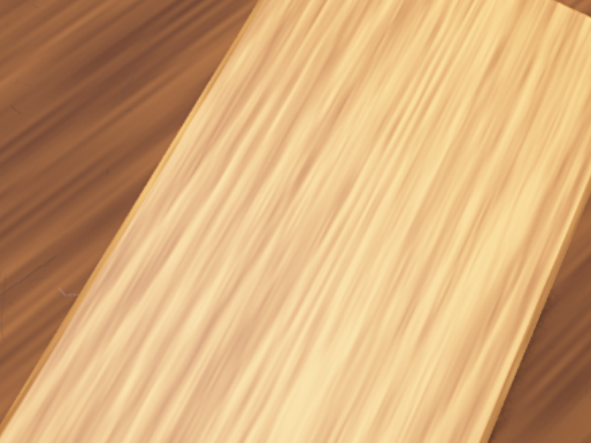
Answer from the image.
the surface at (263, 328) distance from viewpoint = 10 centimeters.
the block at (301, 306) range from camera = 10 centimeters.
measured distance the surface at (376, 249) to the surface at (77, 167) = 11 centimeters.
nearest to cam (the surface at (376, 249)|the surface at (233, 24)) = The surface at (376, 249).
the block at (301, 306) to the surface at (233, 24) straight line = 12 centimeters.
